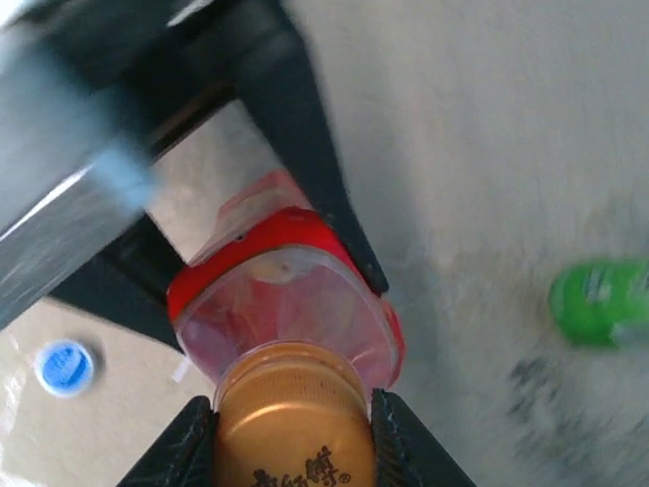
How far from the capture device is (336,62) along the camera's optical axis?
1.226ft

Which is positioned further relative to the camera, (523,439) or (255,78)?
(523,439)

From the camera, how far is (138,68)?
10.7cm

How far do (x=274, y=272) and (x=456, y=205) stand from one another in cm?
28.5

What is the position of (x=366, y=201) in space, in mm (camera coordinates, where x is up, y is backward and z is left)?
(29, -363, -29)

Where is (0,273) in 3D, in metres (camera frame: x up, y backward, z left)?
(-0.004, -0.058, 0.039)

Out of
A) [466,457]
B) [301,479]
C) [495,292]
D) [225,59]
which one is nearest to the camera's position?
[301,479]

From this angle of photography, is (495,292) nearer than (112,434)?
No

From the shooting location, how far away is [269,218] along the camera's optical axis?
13.8 centimetres

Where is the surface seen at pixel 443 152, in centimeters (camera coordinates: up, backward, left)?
(6.8, -39.0, -8.9)

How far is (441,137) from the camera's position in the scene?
392 mm

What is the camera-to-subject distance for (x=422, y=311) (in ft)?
1.19

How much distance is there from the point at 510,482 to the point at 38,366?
321 mm

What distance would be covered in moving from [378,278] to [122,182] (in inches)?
3.86

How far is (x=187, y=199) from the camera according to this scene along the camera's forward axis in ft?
1.05

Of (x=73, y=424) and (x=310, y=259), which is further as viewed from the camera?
(x=73, y=424)

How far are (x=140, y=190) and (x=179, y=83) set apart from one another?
56 millimetres

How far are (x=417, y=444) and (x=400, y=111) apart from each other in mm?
338

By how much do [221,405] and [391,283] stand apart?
0.27 meters

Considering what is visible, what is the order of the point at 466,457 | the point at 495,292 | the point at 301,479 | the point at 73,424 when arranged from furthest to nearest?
the point at 495,292 > the point at 466,457 > the point at 73,424 > the point at 301,479

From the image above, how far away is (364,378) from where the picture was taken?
0.425 feet

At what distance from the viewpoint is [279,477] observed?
8.4 centimetres

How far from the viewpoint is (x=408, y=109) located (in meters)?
0.39
